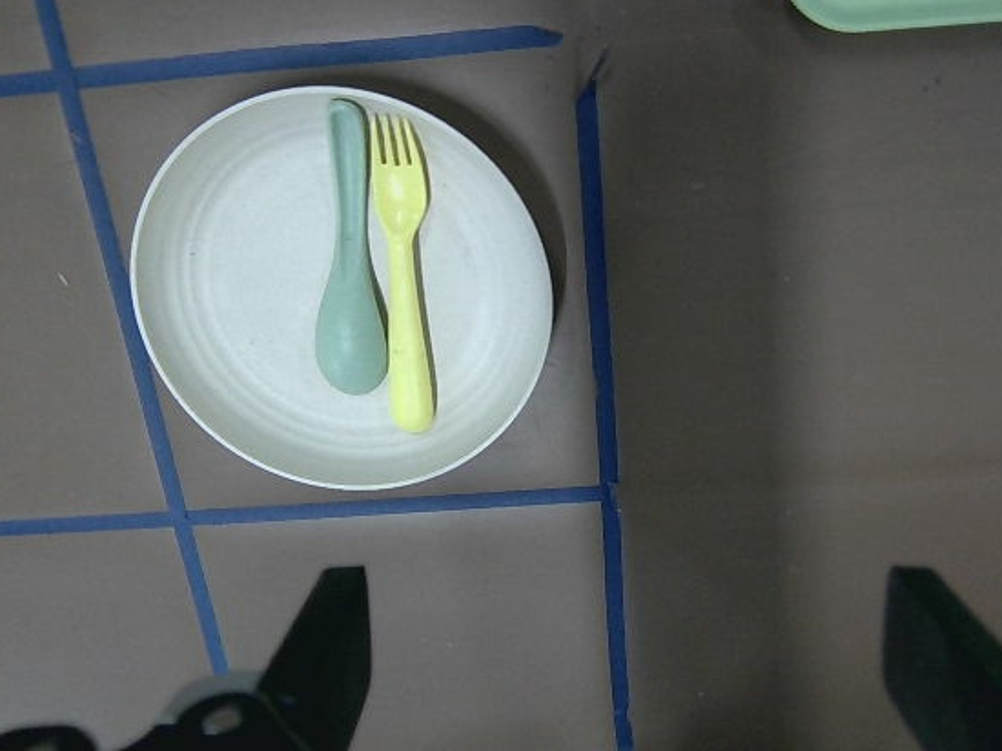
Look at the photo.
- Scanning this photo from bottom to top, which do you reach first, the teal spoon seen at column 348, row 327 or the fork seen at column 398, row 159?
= the teal spoon
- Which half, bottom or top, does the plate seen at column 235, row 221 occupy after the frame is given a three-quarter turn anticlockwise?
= top
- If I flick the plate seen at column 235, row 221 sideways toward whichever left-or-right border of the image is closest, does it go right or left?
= left
